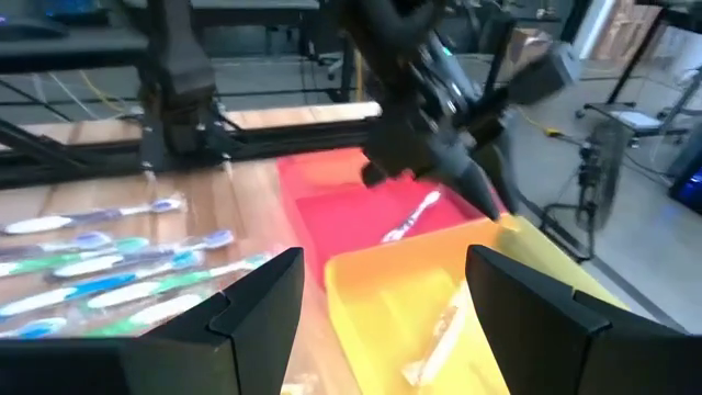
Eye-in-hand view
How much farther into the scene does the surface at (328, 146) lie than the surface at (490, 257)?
51.0 cm

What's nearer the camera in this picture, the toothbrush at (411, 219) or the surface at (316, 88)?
the toothbrush at (411, 219)

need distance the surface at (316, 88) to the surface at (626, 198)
243.3 cm

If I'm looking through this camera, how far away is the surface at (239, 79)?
307.3 cm

